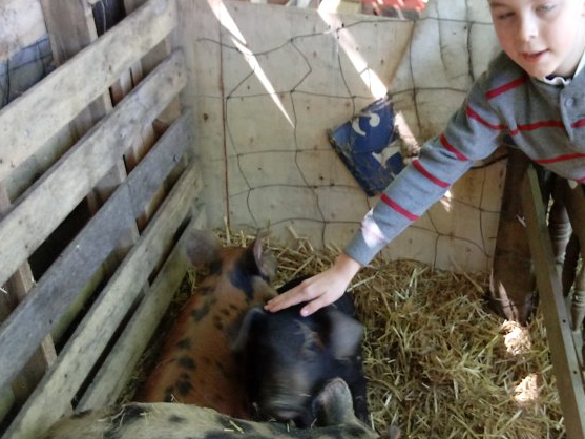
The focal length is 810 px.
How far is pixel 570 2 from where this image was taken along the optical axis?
2.13 meters

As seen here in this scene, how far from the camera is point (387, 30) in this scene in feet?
11.4

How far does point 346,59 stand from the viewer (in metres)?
3.58

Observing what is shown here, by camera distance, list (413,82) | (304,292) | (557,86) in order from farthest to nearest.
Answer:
(413,82)
(304,292)
(557,86)

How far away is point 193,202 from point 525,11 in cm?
229

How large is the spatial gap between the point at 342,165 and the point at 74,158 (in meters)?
1.48

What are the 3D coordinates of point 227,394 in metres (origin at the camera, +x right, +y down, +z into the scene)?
(-0.25, 0.67, 3.13)

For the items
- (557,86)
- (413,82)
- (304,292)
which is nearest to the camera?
(557,86)

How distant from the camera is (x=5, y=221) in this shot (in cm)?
238

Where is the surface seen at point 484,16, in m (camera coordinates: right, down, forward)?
(0.79, -0.84, 3.30)

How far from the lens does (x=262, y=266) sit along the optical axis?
12.1 ft

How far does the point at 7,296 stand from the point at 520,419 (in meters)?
2.04

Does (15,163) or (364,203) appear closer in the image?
(15,163)

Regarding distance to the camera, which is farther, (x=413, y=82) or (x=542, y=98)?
(x=413, y=82)

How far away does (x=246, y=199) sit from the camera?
4.18 meters

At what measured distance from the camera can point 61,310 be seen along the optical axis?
277 cm

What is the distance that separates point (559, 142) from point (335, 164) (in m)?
1.49

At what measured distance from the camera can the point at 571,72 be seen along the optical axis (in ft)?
7.65

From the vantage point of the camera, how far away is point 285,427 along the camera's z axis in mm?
2666

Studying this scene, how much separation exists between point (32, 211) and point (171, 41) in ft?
4.55

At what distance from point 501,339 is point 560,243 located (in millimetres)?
809

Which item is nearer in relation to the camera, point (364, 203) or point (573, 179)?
point (573, 179)

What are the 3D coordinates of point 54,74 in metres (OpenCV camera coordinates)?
(-0.73, -0.45, 2.57)
